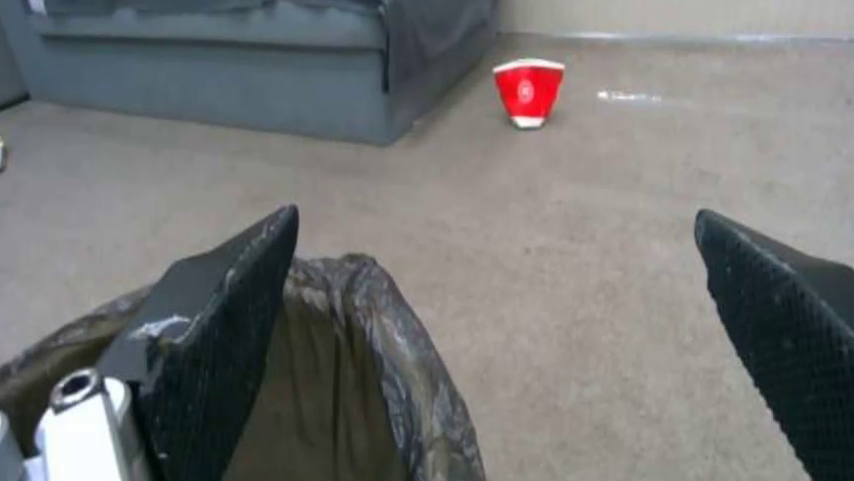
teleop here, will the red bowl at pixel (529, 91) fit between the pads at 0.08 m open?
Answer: Nope
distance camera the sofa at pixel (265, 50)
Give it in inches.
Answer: The sofa at pixel (265, 50) sits about 42.7 in away.
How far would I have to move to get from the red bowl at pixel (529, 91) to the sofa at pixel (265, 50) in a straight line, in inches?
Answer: About 23.3 in, straight-line.
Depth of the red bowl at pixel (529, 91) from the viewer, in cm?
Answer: The camera is 103.8 cm from the red bowl at pixel (529, 91).
